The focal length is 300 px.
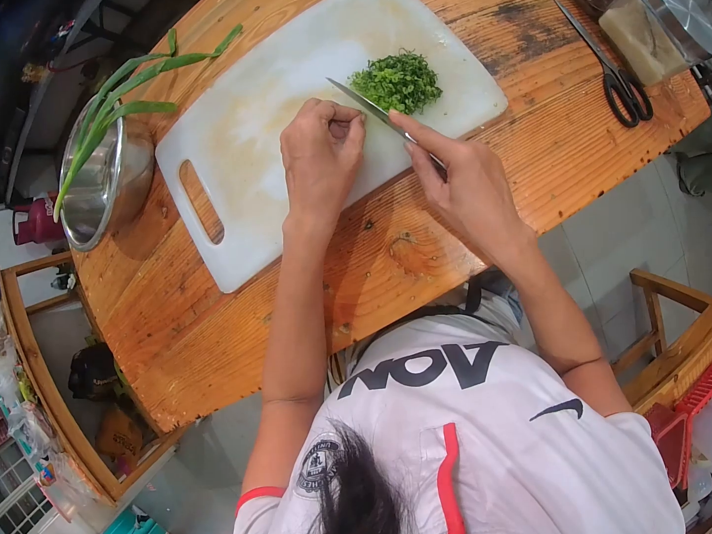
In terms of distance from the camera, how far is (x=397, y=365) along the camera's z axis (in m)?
0.254

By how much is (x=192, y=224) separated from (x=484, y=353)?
359 millimetres

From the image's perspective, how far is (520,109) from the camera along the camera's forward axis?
256 millimetres

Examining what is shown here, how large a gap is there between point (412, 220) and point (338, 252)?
8.6cm

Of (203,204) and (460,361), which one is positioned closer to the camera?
(460,361)

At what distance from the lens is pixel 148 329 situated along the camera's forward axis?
40.9 cm

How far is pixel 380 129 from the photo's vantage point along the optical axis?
0.288m

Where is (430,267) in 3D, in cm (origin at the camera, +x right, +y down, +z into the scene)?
(7.7, 0.0, 30.9)

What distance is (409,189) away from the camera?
0.301 meters

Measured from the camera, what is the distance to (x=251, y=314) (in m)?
0.363

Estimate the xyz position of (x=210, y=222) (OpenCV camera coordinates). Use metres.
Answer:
(-0.186, -0.058, 0.354)

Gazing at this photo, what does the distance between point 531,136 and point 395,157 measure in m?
0.149

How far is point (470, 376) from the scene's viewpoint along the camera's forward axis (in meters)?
0.212

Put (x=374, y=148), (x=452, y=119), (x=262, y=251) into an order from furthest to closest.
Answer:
(x=262, y=251)
(x=374, y=148)
(x=452, y=119)

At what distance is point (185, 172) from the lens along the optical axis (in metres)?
0.348

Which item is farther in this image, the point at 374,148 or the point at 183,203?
the point at 183,203

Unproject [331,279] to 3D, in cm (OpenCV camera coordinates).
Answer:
(-2.7, 1.4, 33.1)

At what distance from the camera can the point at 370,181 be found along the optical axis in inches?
11.95

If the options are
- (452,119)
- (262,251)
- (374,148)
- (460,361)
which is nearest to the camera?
(460,361)

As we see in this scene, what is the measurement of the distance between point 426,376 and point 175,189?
37.4cm

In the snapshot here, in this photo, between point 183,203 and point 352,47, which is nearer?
point 352,47

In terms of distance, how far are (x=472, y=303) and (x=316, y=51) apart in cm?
36.8

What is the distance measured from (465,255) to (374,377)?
0.153m
